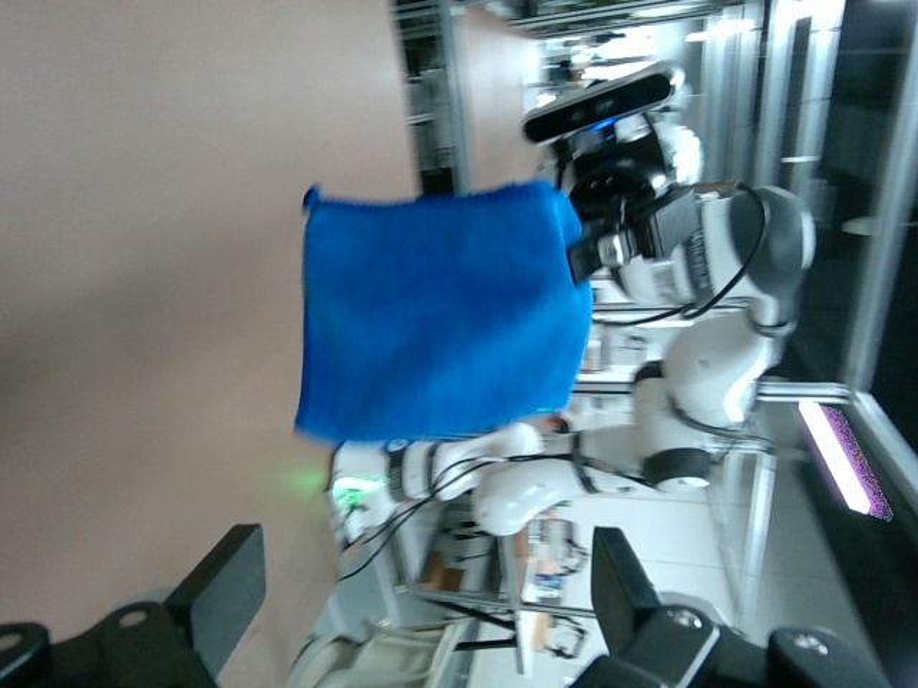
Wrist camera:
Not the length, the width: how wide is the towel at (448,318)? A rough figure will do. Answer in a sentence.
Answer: It measures about 18cm.
